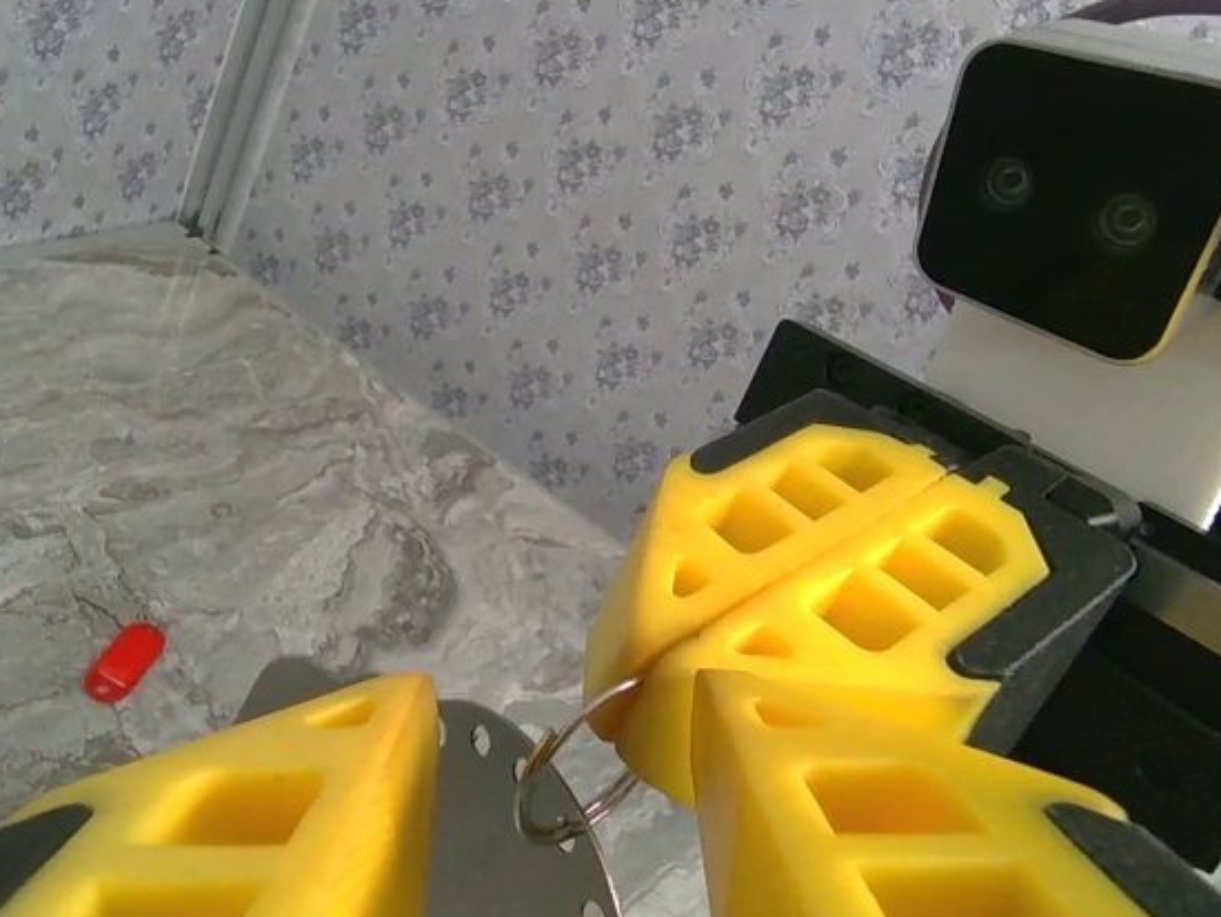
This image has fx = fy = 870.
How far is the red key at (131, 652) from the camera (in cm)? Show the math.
True size ~ 4.3 cm
Edges: (96, 697), (153, 626)
Size in pixels = sqrt((153 - 96)**2 + (697 - 626)**2) = 91 px
Depth = focal length * true size / size in pixels = 870 * 4.3 / 91 = 41.1 cm
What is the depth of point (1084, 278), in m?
0.13
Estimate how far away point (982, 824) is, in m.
0.06
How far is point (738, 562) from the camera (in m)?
0.11
